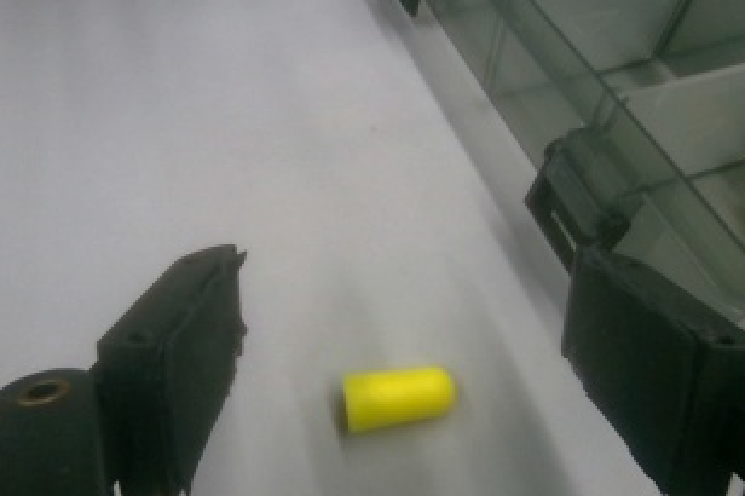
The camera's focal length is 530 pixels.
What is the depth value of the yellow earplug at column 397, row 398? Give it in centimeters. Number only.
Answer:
11.2
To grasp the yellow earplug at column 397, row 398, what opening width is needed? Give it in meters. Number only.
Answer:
0.012
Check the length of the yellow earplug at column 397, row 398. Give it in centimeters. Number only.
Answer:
2.5
